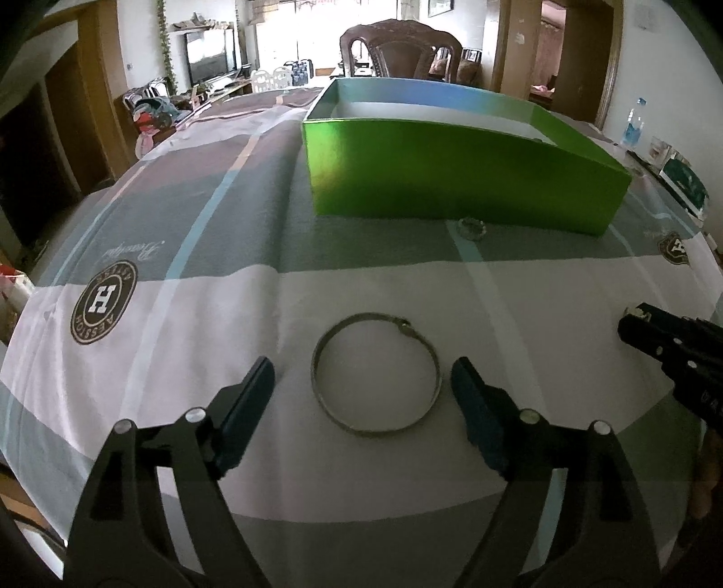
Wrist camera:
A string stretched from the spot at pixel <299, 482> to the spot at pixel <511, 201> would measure 215 millimeters.
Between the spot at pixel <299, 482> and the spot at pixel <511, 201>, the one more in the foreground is the spot at pixel <299, 482>.
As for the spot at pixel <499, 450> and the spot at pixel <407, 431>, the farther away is the spot at pixel <407, 431>.
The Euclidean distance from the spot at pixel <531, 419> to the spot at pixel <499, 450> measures 13 millimeters.
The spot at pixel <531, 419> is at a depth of 64 millimeters.
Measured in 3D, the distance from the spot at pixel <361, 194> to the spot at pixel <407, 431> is 146 millimeters.
